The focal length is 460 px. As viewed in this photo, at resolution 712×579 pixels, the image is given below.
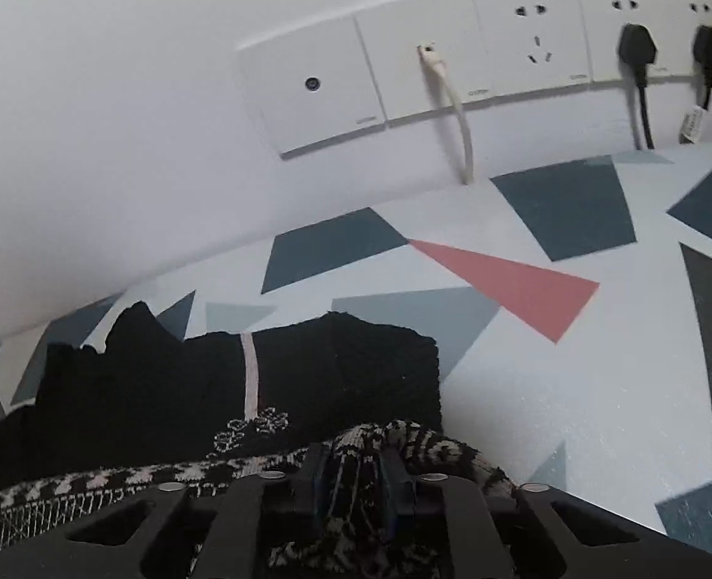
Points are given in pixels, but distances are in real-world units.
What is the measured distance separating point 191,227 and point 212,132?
0.089m

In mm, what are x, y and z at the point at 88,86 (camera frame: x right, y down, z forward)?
(-208, -165, 299)

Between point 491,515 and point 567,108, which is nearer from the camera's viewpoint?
point 491,515

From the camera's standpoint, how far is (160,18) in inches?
10.99

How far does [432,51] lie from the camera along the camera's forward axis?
0.307m

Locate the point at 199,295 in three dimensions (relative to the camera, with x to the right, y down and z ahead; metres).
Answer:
(-0.122, 0.003, 0.351)

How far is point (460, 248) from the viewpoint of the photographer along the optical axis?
30.1 centimetres

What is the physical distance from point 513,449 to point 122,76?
359mm

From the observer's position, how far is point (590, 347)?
0.689ft

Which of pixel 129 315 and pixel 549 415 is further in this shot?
pixel 129 315

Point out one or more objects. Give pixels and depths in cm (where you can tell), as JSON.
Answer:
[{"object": "black sweater", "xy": [226, 385], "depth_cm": 25.3}, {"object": "counter", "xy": [625, 360], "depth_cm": 19.7}, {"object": "white wall", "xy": [127, 98], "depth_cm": 31.2}, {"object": "black-and-white patterned hem", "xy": [438, 447]}, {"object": "white cable", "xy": [460, 123]}]

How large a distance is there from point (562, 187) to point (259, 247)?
0.246 metres

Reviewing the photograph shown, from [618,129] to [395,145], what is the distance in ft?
0.650

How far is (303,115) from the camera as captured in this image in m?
0.335

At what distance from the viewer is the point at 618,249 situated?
0.840ft

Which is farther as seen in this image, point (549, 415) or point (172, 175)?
point (172, 175)

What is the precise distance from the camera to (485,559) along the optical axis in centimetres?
5.8

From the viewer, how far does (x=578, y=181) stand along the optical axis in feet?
1.065
